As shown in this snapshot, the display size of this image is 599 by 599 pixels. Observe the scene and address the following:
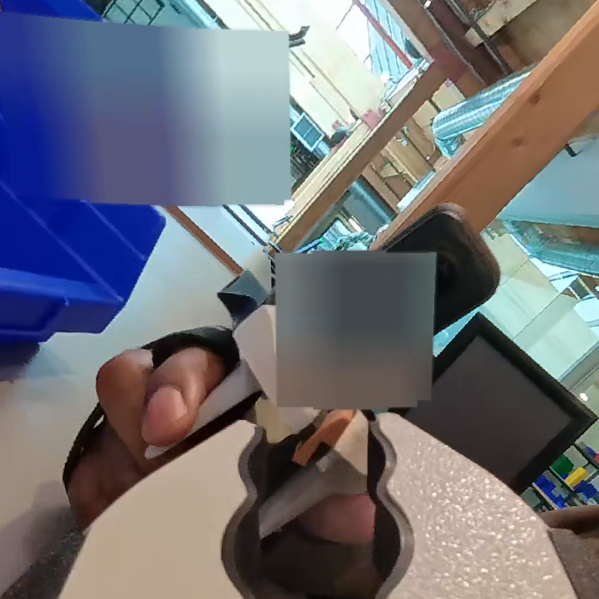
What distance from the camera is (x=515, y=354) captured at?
96.0 cm

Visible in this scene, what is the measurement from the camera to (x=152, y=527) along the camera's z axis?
9.0cm

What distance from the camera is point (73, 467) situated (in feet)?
0.812

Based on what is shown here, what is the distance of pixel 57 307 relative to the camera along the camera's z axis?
31.5cm

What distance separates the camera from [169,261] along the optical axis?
3.354 ft

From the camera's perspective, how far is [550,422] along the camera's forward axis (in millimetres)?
927

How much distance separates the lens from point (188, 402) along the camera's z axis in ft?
0.575
